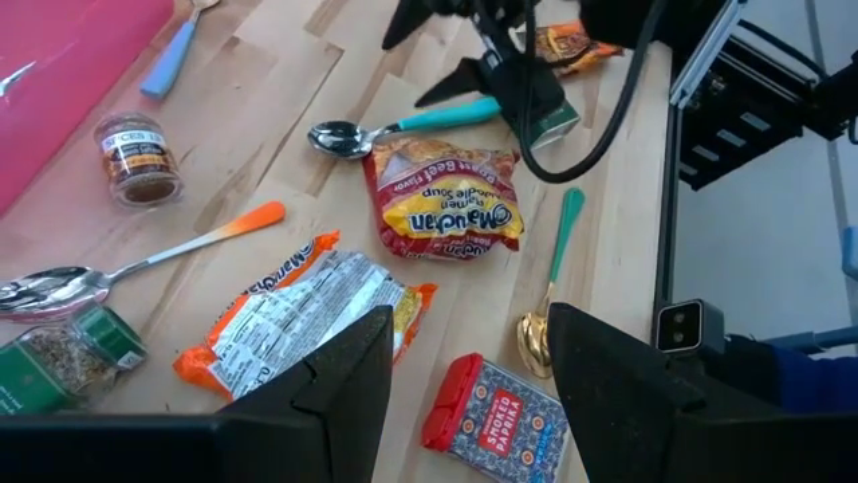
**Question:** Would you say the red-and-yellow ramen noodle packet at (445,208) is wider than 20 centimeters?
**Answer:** no

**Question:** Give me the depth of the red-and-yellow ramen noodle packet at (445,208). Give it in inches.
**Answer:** It's 12.9 inches away.

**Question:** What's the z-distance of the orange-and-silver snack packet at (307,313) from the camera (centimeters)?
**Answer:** 27.0 centimeters or so.

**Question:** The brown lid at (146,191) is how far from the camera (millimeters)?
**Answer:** About 281 millimeters.

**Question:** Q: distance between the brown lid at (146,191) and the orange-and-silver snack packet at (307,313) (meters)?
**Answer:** Approximately 0.134 meters.

